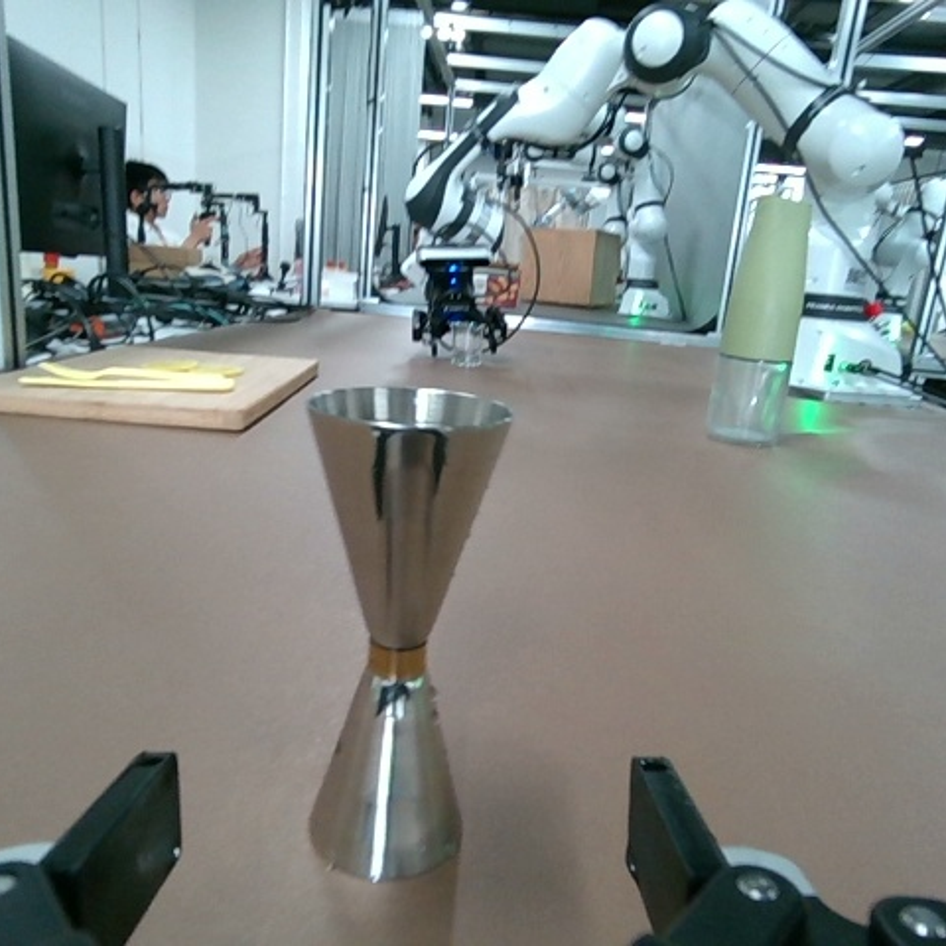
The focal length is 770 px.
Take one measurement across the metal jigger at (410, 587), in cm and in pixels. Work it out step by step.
Physical size ~ 12.3 cm
Opposite edges: (410, 389), (410, 874)
Size in the image = 874 - 389 = 485 px
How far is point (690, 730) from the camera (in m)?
0.261
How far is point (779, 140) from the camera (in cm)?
102.9
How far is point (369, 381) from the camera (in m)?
0.929
